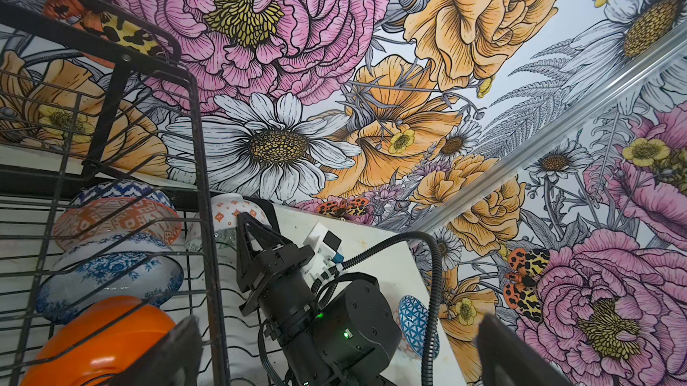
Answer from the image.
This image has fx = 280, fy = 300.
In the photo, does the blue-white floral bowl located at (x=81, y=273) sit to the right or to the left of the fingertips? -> left
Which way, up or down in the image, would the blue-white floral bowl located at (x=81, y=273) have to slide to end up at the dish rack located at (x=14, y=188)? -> up
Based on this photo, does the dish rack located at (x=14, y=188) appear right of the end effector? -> nope
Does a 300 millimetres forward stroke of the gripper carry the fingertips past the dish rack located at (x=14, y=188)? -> yep
